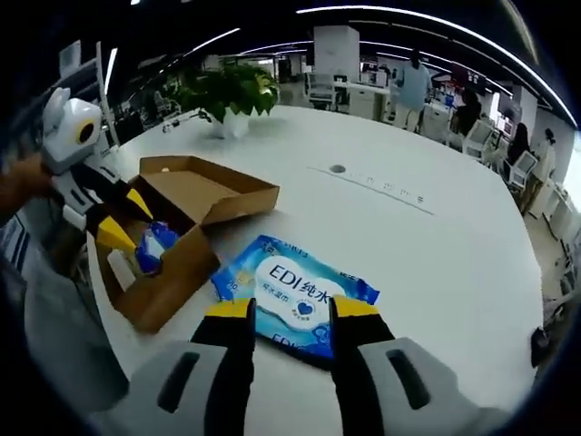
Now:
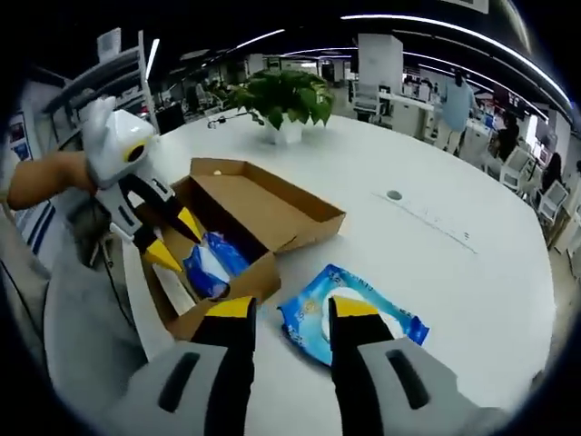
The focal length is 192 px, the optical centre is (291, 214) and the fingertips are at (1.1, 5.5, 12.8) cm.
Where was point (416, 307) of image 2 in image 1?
[359, 271]
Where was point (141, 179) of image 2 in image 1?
[91, 168]
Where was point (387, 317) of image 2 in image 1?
[326, 282]
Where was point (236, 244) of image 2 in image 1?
[177, 230]
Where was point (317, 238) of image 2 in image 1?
[248, 212]
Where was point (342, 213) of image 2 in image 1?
[275, 187]
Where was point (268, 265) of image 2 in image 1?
[196, 239]
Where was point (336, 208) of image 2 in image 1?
[268, 183]
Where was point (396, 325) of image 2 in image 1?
[339, 290]
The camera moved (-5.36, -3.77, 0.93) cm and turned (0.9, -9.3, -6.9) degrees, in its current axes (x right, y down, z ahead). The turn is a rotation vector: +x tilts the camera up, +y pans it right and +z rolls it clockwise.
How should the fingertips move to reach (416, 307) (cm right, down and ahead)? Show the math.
In image 1: (359, 271)
Lens distortion: too large to triangulate
Depth by eye ~ 21.7 cm
Right of the camera ~ 18.7 cm
Down from the camera ~ 13.9 cm
Offset = (right, down, depth) - fingertips = (18.7, 13.9, 21.7) - (1.1, 5.5, 12.8) = (17.6, 8.4, 8.9) cm
Between the fingers? no
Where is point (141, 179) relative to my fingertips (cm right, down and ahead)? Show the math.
In image 1: (91, 168)
Lens distortion: too large to triangulate
Depth by eye ~ 17.2 cm
Right of the camera ~ -17.7 cm
Down from the camera ~ -4.2 cm
Offset = (right, down, depth) - fingertips = (-17.7, -4.2, 17.2) - (1.1, 5.5, 12.8) = (-18.8, -9.7, 4.4) cm
Between the fingers? no
